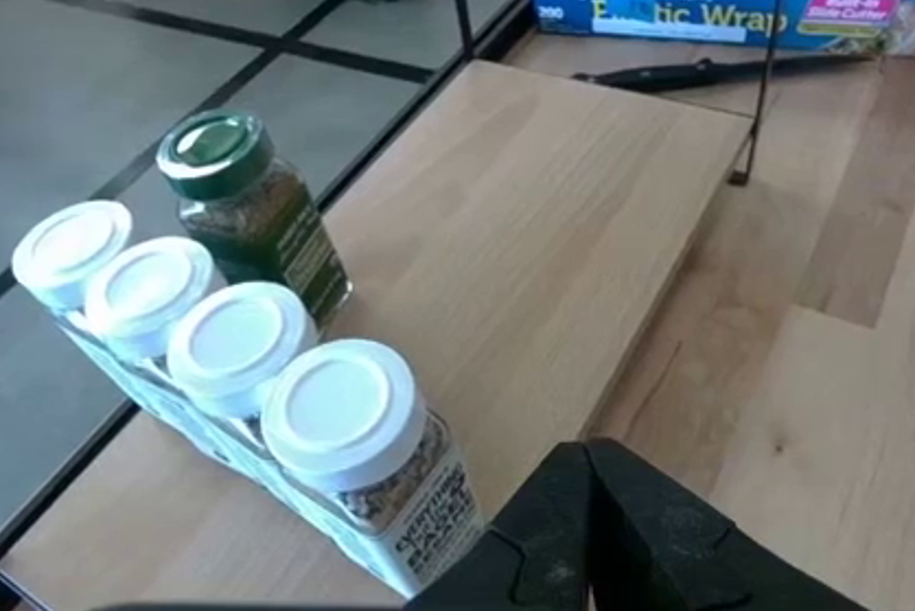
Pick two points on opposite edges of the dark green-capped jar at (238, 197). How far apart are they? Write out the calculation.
Real span: about 10.3 cm
Endpoints: (186, 123), (323, 316)
Span in the image = sqrt((323 - 186)^2 + (316 - 123)^2) = 237 px
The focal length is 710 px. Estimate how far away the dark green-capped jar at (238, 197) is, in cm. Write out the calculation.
Depth = focal length * real span / span in the image = 710 * 10.3 / 237 = 30.9 cm
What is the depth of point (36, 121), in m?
2.136
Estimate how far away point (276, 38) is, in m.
2.243
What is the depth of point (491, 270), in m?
0.368
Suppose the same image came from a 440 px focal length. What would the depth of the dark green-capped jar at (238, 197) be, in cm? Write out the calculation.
Depth = focal length * real span / span in the image = 440 * 10.3 / 237 = 19.1 cm
